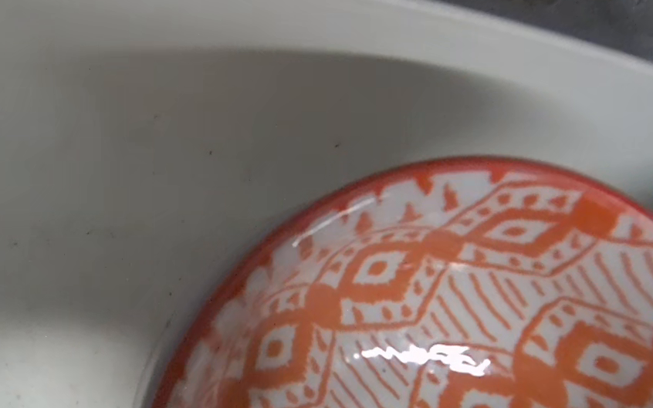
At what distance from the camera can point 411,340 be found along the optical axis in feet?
0.412

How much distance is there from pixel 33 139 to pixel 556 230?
0.132m

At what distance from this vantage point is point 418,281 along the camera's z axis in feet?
0.400

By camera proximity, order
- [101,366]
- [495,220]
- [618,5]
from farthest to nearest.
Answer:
1. [618,5]
2. [101,366]
3. [495,220]

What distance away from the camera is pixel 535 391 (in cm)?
12.8

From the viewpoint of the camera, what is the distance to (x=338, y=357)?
0.121m

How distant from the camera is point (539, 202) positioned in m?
0.113

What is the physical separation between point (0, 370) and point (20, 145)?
0.197ft

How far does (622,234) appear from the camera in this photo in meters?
0.117

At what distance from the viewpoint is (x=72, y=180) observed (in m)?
0.141

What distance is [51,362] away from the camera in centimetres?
13.2

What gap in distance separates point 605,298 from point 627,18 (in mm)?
160

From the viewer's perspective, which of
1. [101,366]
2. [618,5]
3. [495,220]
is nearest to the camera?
[495,220]

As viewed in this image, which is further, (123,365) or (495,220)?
(123,365)

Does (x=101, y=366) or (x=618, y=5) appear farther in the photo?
(x=618, y=5)

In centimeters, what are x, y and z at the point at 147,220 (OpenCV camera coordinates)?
(-5.4, 0.4, 15.0)

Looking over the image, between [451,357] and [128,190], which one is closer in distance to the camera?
[451,357]

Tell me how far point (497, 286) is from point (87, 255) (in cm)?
10.7

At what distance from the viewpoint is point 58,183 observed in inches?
5.50

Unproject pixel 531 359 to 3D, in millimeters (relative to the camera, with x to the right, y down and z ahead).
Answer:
(45, 34, 127)

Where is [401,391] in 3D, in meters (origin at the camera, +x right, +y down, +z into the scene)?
(0.017, 0.042, 0.126)

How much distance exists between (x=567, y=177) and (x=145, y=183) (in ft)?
0.349

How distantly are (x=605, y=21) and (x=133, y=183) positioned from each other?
0.637 ft
